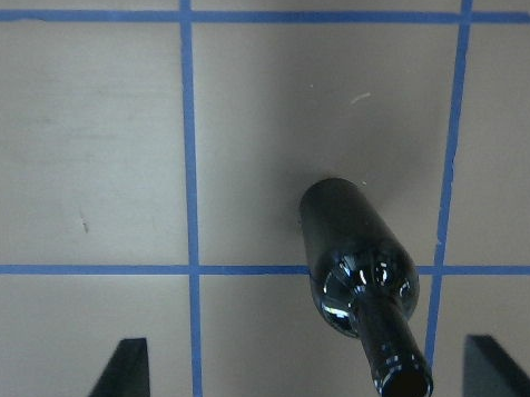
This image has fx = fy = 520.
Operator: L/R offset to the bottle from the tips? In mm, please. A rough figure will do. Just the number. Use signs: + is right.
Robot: 50
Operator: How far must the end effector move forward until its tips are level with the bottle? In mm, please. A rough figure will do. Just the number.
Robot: 162
